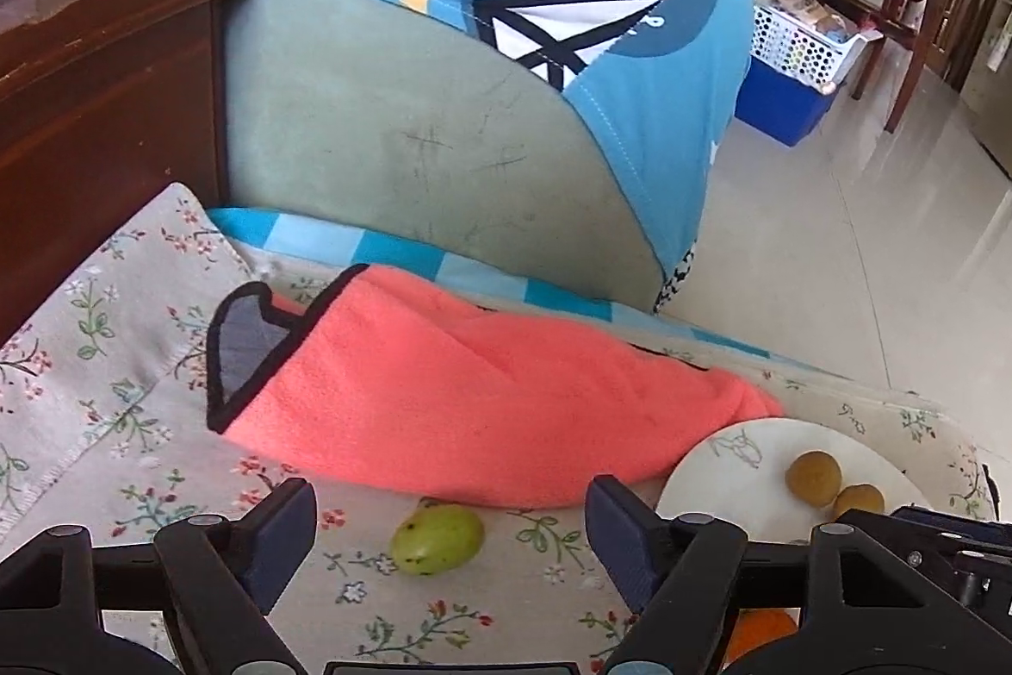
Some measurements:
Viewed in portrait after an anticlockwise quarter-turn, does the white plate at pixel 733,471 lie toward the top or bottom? top
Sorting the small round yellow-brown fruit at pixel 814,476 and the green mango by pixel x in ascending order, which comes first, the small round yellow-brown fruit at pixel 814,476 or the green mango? the green mango
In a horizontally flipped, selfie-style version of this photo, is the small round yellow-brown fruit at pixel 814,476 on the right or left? left
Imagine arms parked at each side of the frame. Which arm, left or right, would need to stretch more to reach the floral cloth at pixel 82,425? right
